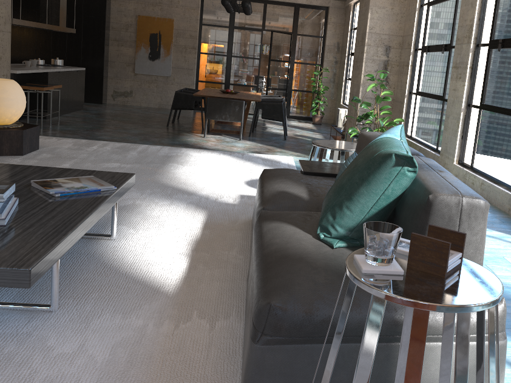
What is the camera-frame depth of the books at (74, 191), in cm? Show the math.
Edges: (45, 192), (115, 187)
True size across the line of sight ≈ 35.9 cm
Size in pixels = √((115 - 45)² + (192 - 187)²) = 70 px
Focal length ≈ 540 px
Depth = focal length × true size / size in pixels = 540 × 35.9 / 70 = 276.9 cm
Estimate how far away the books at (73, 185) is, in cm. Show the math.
Edges: (35, 187), (107, 182)
True size across the line of sight ≈ 36.9 cm
Size in pixels = √((107 - 35)² + (187 - 182)²) = 72 px
Depth = focal length × true size / size in pixels = 540 × 36.9 / 72 = 276.8 cm
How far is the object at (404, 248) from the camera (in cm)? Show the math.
Edges: (364, 242), (463, 248)
True size across the line of sight ≈ 23.6 cm
Size in pixels = √((463 - 364)² + (248 - 242)²) = 99 px
Depth = focal length × true size / size in pixels = 540 × 23.6 / 99 = 128.7 cm
